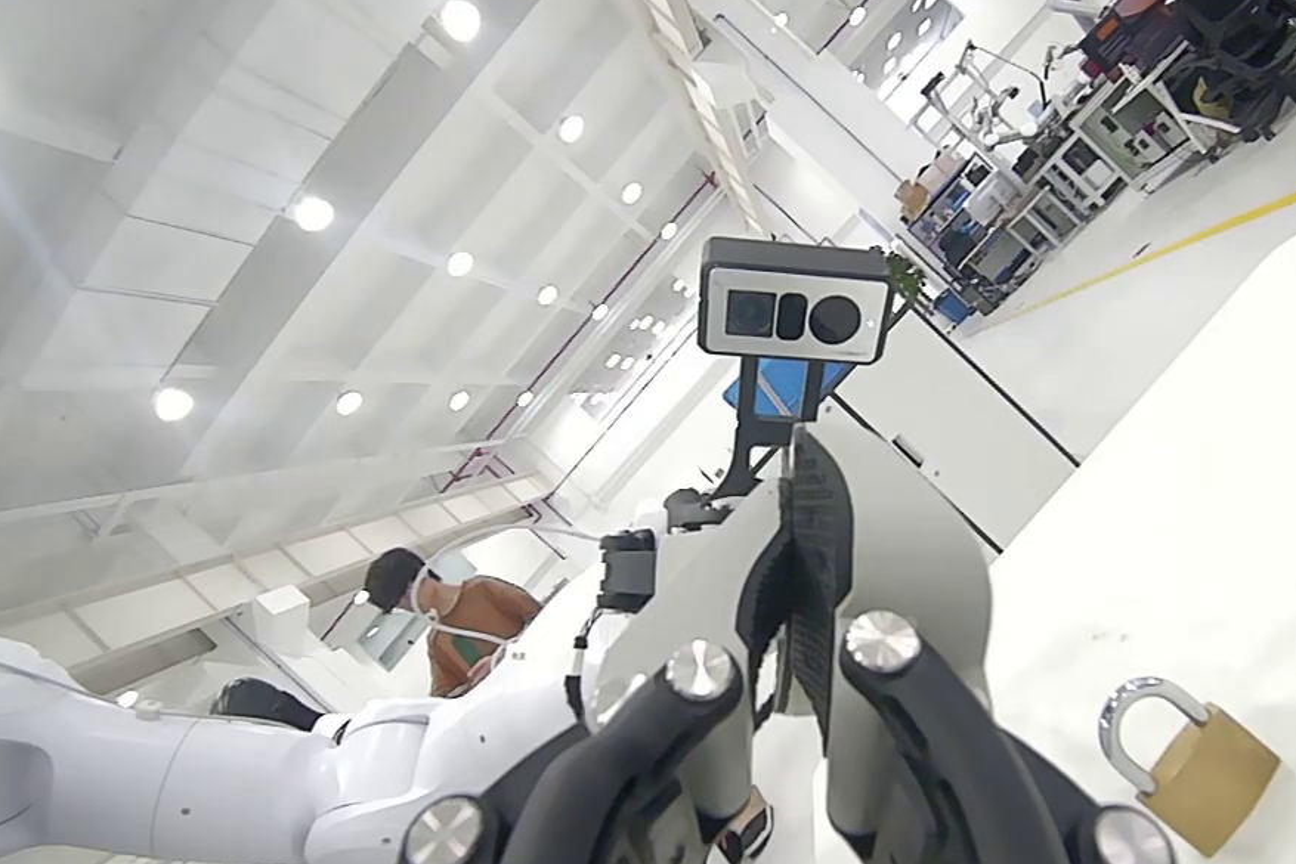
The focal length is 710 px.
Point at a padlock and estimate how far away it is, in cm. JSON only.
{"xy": [1213, 774], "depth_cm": 23.6}
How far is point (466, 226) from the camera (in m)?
4.694
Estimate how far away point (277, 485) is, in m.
4.837
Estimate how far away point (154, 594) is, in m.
4.274
